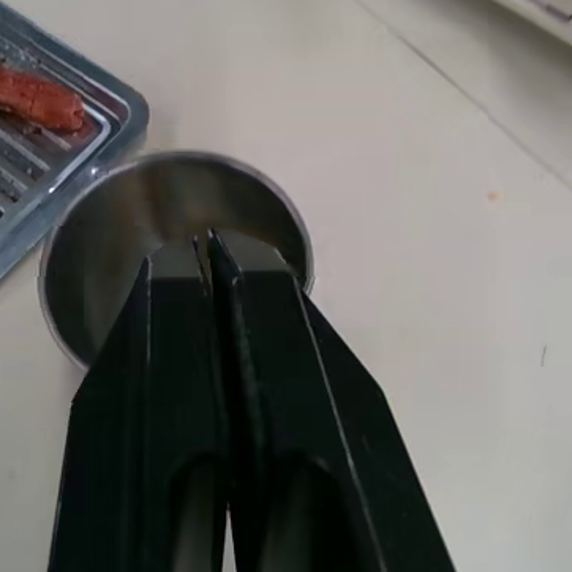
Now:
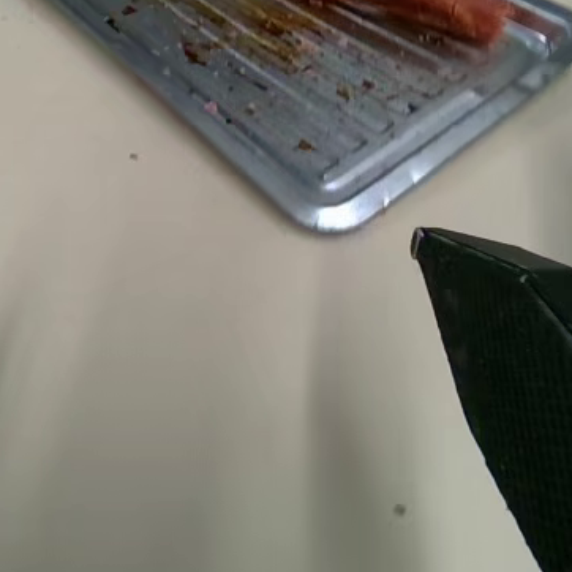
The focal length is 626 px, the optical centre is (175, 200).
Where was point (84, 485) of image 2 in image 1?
out of view
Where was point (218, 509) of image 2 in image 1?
out of view
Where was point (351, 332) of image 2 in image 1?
out of view
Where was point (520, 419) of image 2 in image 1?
on the gripper
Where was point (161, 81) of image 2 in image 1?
out of view
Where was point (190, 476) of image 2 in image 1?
out of view
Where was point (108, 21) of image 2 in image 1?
out of view
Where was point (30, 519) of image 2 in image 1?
out of view
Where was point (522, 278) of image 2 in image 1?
on the gripper
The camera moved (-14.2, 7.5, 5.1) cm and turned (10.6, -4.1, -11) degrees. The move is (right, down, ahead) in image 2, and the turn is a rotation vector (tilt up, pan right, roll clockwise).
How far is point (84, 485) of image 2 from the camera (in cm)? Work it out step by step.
Same point in image 1: out of view, so can't triangulate
Depth ≈ 14.2 cm
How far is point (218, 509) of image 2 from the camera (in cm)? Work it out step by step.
Same point in image 1: out of view, so can't triangulate
Depth ≈ 13.8 cm
